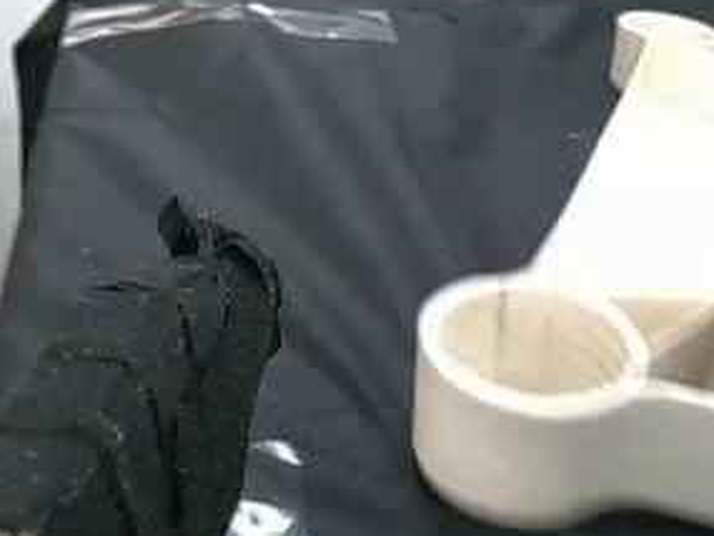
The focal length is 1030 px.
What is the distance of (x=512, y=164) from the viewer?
1.404ft

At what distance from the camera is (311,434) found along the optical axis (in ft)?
0.896

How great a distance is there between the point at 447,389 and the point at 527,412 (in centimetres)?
2.0

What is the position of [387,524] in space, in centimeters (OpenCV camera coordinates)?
(0.8, 5.9, 24.6)

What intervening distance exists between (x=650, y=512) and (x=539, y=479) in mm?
36

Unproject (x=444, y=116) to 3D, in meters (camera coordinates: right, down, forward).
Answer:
(0.041, -0.071, 0.470)

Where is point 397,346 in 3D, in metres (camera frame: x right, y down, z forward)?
(0.012, 0.023, 0.308)

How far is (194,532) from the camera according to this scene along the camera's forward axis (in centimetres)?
8.4

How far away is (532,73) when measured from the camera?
0.532 m

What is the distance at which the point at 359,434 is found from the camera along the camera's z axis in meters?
0.273

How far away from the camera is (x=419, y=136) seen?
1.465 feet

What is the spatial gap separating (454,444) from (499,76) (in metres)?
0.322

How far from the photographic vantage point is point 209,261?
0.320 feet

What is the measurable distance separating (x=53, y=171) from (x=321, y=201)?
0.100m

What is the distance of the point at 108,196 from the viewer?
381 millimetres

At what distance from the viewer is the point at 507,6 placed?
651 millimetres

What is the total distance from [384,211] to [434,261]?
0.038 m

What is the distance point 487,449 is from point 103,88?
11.69 inches
